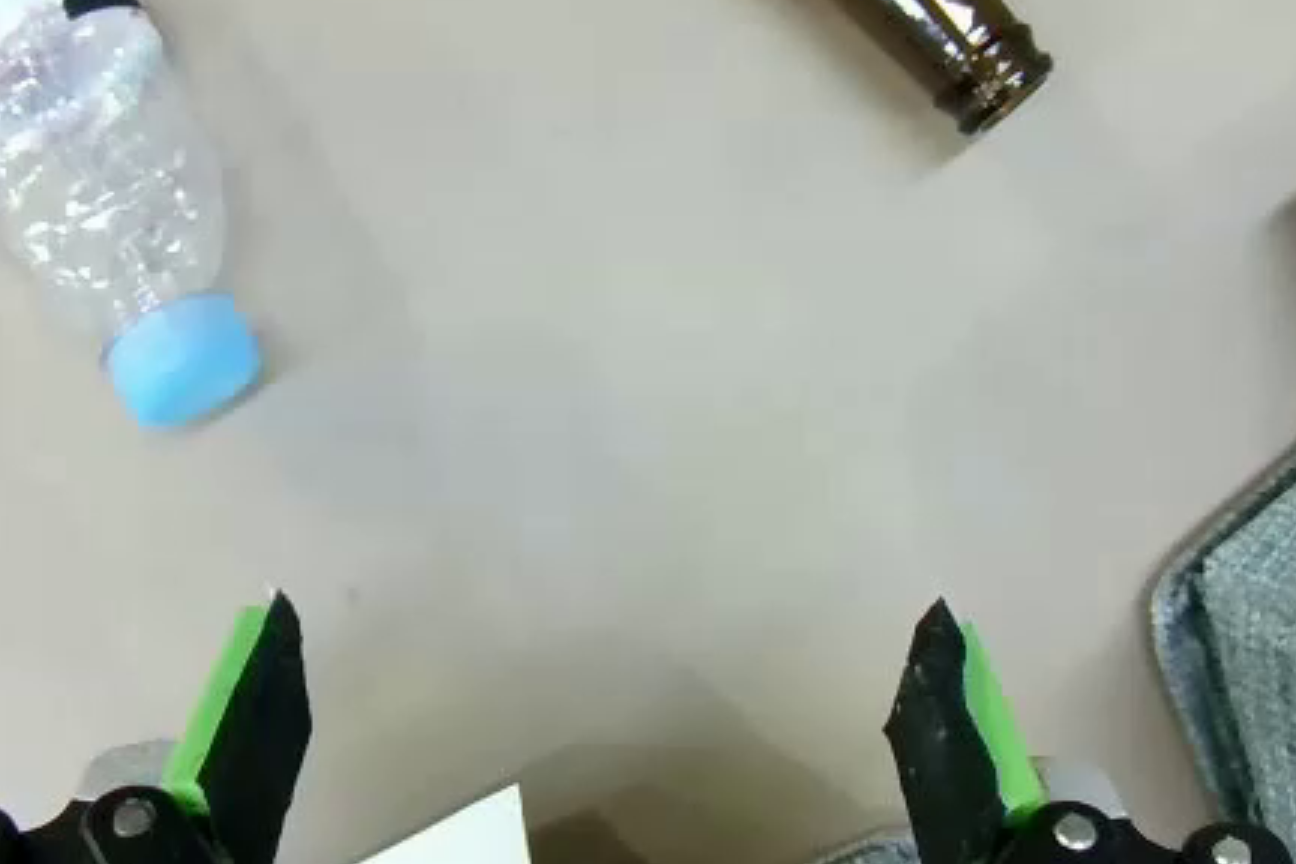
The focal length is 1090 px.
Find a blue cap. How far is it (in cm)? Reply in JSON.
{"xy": [184, 358], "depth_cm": 22.1}
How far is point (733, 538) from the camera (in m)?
0.237
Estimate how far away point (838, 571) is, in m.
0.233
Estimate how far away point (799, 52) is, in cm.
24.3
